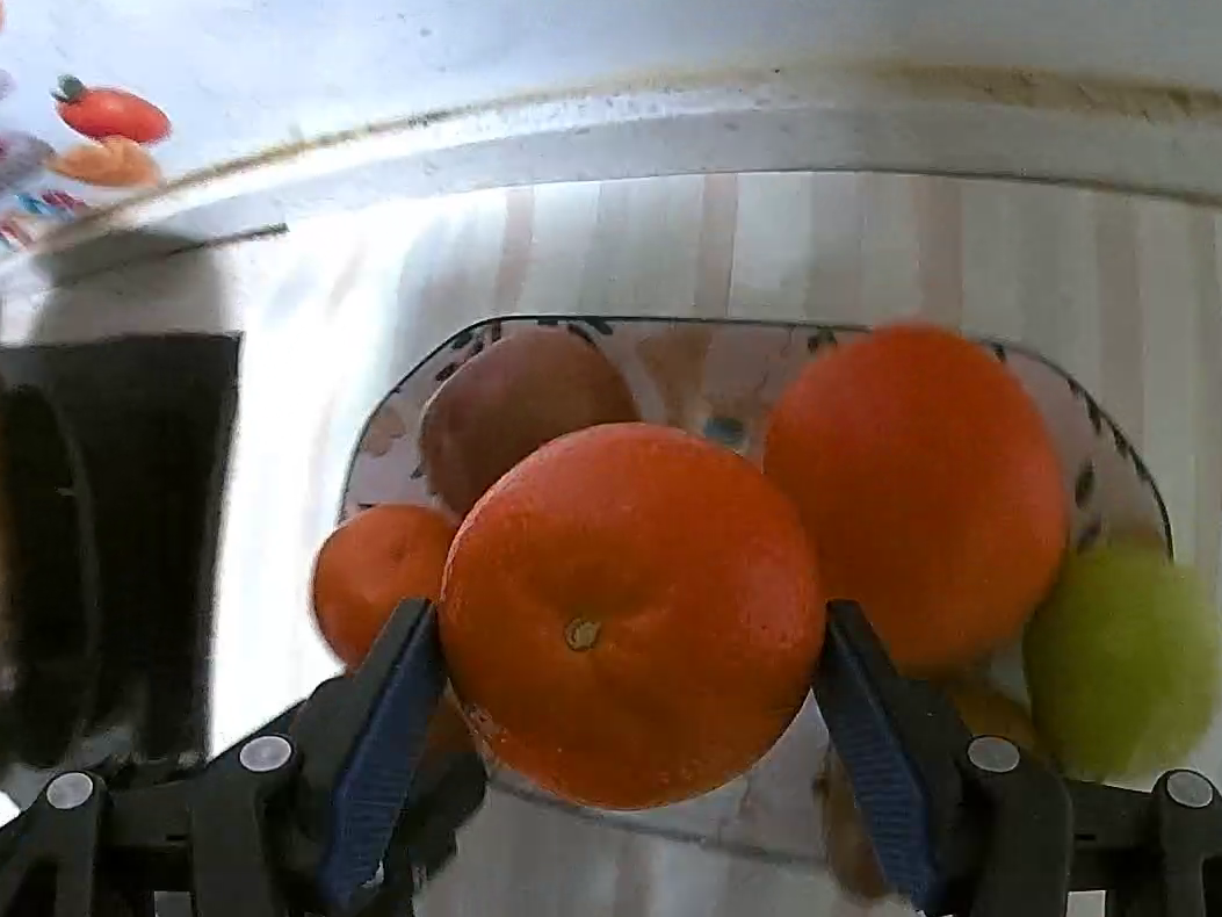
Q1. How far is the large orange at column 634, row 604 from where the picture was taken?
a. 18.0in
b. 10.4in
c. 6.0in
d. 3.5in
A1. d

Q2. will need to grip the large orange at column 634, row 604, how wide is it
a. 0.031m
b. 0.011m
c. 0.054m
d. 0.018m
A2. c

